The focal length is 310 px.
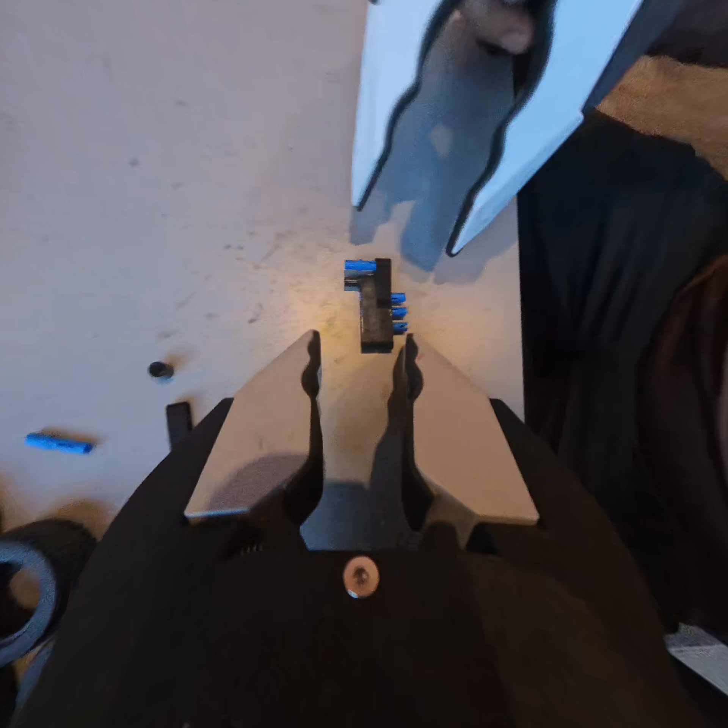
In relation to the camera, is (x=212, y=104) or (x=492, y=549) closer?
(x=492, y=549)

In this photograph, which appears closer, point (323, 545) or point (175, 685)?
point (175, 685)

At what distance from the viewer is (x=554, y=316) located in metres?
0.294

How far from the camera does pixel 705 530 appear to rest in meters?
0.219

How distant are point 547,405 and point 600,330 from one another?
81mm

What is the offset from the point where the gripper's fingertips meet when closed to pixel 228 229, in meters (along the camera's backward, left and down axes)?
(-0.007, 0.070, -0.055)

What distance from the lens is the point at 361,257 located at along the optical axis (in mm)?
165

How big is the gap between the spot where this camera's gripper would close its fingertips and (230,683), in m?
0.127

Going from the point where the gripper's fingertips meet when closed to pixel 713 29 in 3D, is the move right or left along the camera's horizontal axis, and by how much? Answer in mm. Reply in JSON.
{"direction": "right", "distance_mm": 213}

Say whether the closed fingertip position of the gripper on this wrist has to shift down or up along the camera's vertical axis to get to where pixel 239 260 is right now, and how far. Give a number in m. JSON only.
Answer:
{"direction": "up", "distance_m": 0.038}

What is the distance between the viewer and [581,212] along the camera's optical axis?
11.38 inches

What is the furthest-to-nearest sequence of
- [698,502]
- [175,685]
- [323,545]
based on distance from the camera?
[698,502] → [323,545] → [175,685]

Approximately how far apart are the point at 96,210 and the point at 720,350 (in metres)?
0.392

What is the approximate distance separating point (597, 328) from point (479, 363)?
190 millimetres

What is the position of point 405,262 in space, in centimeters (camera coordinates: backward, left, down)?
(-16.8, -2.3, -5.6)

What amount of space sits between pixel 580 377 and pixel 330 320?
250 millimetres

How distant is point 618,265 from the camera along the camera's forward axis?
0.278m

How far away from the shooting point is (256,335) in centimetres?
15.3

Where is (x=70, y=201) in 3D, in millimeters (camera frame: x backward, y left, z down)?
(-151, 145, -80)

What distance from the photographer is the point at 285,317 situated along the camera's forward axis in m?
0.156

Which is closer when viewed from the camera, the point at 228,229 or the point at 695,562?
the point at 228,229

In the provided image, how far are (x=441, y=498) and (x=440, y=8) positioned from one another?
156mm

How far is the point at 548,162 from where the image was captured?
0.969ft

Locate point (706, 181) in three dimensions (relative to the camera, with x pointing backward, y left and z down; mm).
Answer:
(-290, -326, -174)

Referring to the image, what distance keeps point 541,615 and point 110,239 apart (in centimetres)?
20.9

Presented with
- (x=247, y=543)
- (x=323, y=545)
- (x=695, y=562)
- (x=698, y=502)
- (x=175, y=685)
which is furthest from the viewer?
(x=695, y=562)

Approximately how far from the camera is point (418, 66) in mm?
111
